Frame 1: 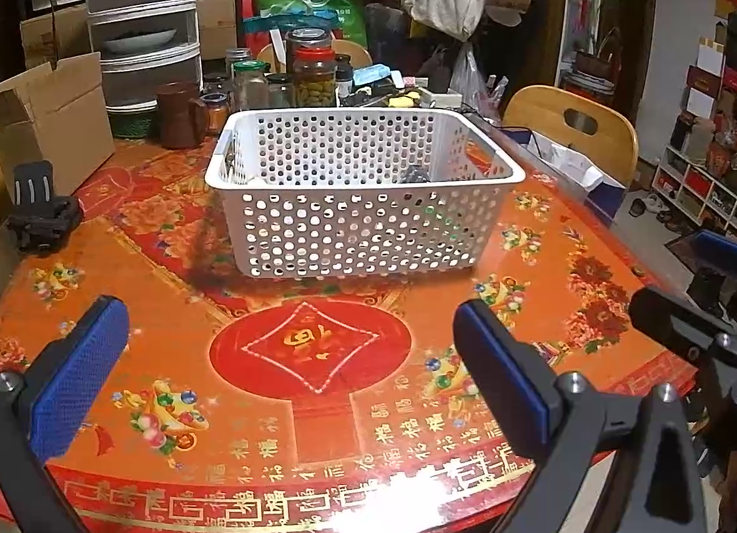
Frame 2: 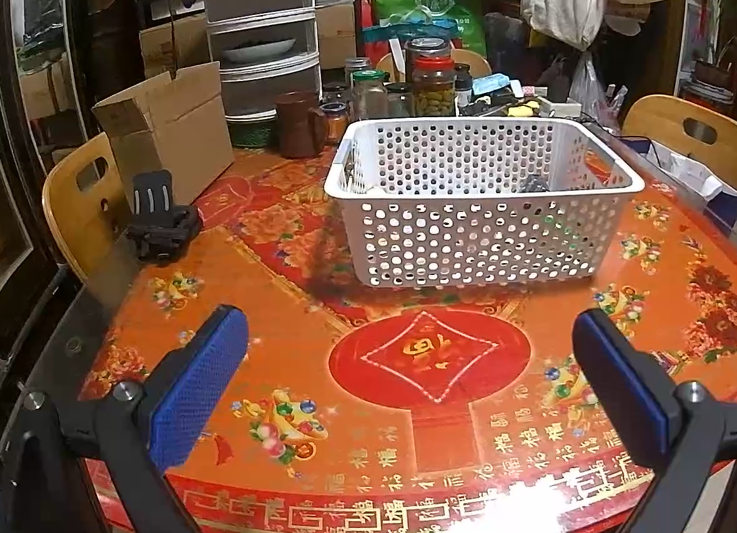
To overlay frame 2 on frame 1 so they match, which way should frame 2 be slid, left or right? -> left
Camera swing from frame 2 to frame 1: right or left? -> right
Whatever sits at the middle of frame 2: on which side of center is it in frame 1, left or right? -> left
